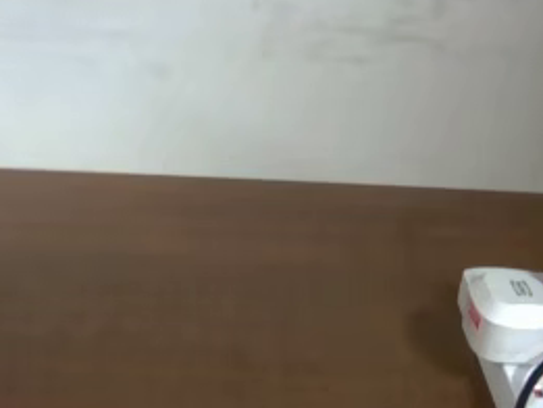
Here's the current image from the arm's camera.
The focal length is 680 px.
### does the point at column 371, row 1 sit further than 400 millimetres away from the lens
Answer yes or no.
Yes.

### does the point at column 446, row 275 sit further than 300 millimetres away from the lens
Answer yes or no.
Yes.

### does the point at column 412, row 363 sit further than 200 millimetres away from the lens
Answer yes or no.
Yes.

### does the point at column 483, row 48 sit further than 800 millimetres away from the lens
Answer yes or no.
No.

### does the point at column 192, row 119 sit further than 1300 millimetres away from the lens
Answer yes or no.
No.

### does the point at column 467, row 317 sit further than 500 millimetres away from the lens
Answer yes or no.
No.

